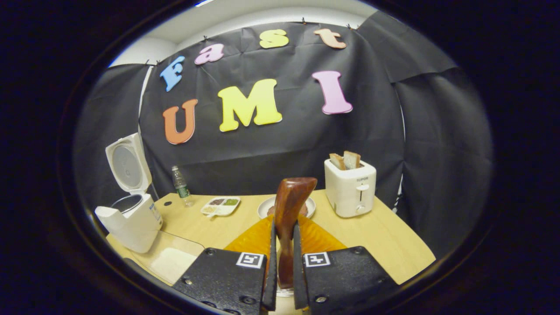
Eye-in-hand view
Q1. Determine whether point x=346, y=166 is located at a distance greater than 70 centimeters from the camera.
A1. No.

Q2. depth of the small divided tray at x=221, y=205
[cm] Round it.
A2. Roughly 54 centimeters.

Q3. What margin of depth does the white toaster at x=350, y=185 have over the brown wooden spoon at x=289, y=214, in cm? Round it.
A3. Roughly 23 centimeters.

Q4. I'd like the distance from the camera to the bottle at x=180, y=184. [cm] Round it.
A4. Roughly 52 centimeters.

